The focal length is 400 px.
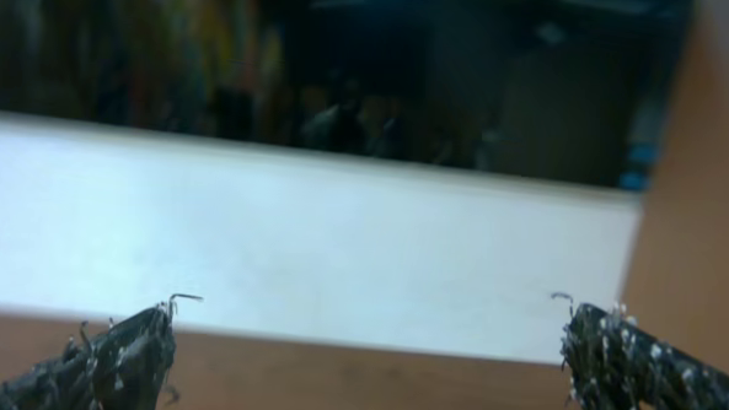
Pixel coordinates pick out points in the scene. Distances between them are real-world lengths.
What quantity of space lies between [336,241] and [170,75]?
17.16 inches

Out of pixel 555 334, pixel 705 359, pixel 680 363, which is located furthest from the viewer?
pixel 555 334

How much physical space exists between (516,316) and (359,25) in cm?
65.3

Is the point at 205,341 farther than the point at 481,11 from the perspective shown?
Yes

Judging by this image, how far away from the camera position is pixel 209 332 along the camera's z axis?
805 millimetres

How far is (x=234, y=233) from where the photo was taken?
778 millimetres

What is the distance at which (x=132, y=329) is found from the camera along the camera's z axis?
0.085m

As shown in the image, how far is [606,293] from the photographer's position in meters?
0.821

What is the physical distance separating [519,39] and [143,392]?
0.785m

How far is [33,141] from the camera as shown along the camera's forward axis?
733mm

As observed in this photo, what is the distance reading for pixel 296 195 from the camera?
2.506ft

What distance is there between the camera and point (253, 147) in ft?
2.442

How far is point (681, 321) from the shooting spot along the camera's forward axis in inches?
26.86

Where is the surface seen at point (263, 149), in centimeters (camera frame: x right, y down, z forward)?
(-18.9, -10.5, 74.5)

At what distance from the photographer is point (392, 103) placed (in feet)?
2.417

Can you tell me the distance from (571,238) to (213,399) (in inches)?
28.02

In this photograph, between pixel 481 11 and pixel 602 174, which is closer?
pixel 481 11

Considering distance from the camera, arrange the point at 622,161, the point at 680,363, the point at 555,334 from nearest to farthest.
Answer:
1. the point at 680,363
2. the point at 622,161
3. the point at 555,334

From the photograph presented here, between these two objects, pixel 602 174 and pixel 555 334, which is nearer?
pixel 602 174

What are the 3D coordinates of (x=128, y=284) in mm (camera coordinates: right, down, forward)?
(-477, 160, 798)

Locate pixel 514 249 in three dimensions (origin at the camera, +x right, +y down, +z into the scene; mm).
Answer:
(298, 89, 796)

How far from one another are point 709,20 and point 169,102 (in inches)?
37.36

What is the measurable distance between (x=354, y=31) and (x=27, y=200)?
70.5 cm
